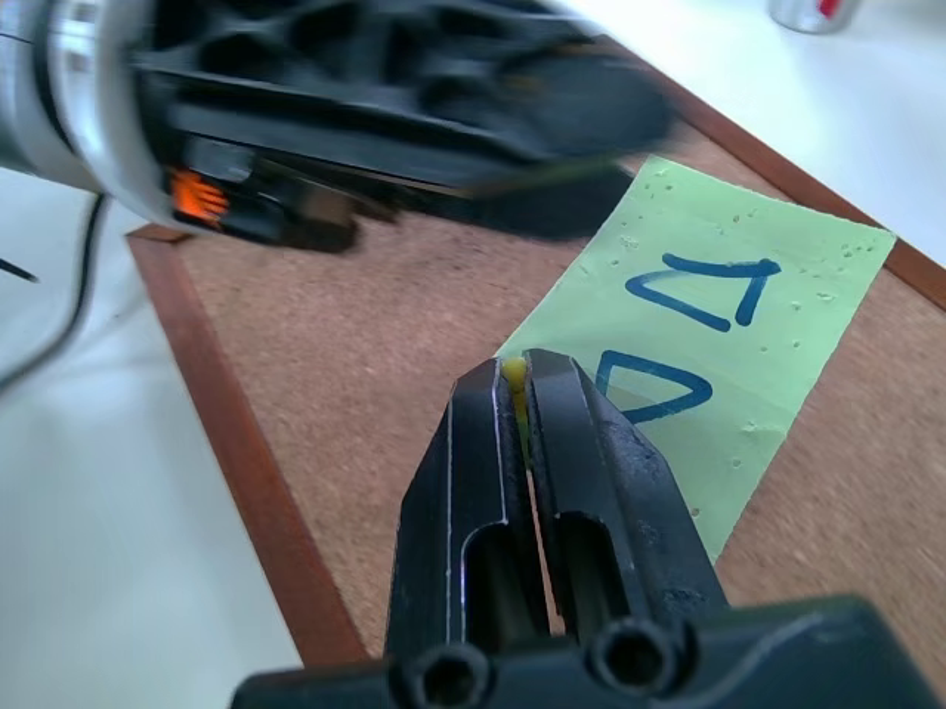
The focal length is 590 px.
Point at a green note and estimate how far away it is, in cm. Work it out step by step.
Location: (725, 310)
Edges: (569, 266), (805, 398)
Apparent size = sqrt((805 - 569)^2 + (398 - 266)^2) = 270 px
True size ≈ 5.2 cm
Distance = focal length * true size / apparent size = 590 * 5.2 / 270 = 11.4 cm
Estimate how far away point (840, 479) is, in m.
0.206
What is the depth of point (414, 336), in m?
0.239
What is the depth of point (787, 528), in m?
0.197
